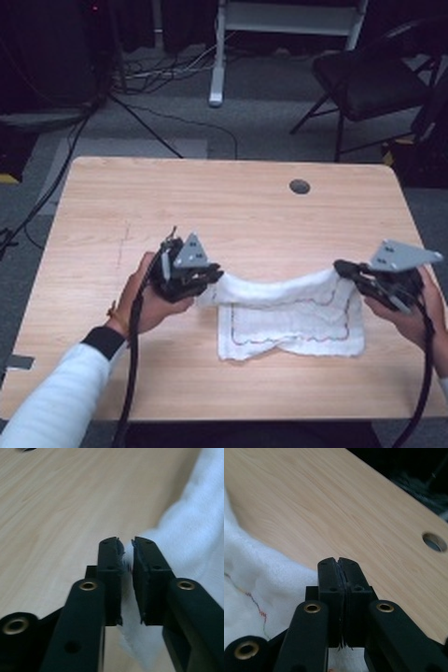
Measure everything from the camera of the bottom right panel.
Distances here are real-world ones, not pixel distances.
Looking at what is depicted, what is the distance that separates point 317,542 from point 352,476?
0.744ft

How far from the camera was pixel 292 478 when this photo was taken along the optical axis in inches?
14.98

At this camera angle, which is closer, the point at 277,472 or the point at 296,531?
the point at 296,531

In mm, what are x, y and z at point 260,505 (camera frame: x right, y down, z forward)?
(-118, -86, 310)

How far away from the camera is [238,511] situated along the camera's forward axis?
0.947 feet

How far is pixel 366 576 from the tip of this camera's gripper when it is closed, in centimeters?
17.8

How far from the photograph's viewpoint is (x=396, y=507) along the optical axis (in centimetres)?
42.0

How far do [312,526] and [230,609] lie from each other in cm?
16.9

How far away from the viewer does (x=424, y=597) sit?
0.293 meters

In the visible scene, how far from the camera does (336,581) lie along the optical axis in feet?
0.280

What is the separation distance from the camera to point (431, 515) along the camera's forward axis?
438 millimetres

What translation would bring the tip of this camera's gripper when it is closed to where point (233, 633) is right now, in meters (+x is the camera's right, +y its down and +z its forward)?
(-0.100, 0.065, 0.078)

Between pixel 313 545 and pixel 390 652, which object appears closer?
pixel 390 652

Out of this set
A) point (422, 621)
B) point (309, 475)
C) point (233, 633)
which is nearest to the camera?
point (233, 633)

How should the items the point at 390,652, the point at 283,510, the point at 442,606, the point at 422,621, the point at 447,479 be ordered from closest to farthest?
1. the point at 390,652
2. the point at 422,621
3. the point at 442,606
4. the point at 283,510
5. the point at 447,479

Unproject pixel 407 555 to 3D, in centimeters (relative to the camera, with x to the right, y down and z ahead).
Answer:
(11.4, -0.7, 33.7)

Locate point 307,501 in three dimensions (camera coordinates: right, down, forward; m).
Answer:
(-0.050, -0.101, 0.348)

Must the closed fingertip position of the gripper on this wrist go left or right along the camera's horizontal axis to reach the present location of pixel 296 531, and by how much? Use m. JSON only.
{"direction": "left", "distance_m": 0.059}

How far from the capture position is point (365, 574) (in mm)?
287

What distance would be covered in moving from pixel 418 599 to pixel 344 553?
0.119 metres

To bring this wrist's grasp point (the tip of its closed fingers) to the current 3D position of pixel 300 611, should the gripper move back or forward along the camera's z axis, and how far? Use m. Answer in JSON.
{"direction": "back", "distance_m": 0.047}

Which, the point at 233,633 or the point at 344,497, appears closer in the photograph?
the point at 233,633

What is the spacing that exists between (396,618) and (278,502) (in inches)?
12.02

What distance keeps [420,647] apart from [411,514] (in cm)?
40.2

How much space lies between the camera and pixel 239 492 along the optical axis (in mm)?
314

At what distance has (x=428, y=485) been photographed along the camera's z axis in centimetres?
208.2

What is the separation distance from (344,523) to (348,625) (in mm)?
277
